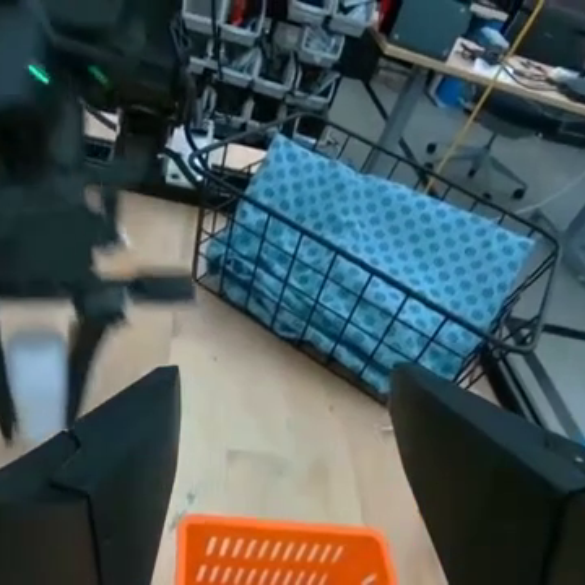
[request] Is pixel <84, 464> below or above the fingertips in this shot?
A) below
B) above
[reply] A) below
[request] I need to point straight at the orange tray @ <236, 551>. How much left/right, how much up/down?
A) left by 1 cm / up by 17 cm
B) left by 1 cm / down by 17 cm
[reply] B) left by 1 cm / down by 17 cm
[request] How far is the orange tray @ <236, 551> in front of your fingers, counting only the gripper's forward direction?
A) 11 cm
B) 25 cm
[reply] A) 11 cm
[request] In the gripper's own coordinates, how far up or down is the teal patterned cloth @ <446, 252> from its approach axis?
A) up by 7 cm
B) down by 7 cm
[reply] B) down by 7 cm
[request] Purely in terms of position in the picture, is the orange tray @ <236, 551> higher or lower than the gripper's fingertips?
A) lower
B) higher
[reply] A) lower
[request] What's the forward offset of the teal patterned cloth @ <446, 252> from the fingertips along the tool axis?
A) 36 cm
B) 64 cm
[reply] A) 36 cm
